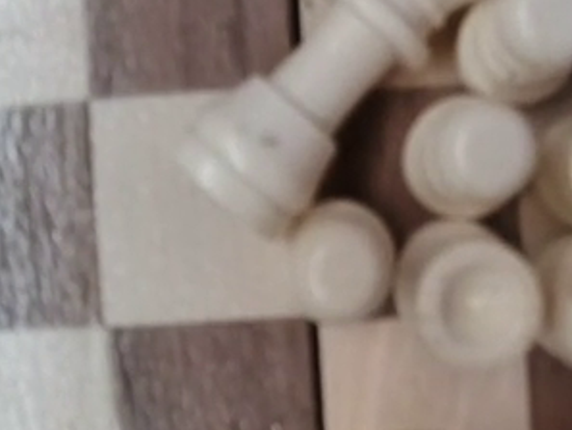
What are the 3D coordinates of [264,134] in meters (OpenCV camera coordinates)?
(-0.003, -0.009, 0.115)

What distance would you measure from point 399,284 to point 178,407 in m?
0.035

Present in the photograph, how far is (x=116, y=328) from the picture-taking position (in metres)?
0.135

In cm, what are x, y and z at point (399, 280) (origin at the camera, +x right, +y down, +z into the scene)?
(1.5, 0.9, 12.7)

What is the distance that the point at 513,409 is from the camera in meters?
0.130

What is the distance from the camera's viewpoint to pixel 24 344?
136 millimetres

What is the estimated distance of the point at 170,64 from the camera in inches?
5.23

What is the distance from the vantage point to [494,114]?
103 millimetres

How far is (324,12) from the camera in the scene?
130 mm

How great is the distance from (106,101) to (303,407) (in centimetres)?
4.9

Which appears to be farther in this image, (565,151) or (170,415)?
(170,415)

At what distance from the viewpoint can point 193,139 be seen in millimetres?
117

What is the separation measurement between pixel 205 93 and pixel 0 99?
0.029 metres

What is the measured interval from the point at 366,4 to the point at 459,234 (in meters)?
0.031

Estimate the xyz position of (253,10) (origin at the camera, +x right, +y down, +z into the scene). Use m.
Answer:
(-0.005, -0.028, 0.132)

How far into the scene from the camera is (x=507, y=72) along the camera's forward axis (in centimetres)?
11.6

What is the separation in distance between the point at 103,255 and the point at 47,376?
19mm

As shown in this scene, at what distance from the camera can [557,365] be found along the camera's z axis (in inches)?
5.10

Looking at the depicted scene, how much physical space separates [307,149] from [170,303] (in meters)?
0.032
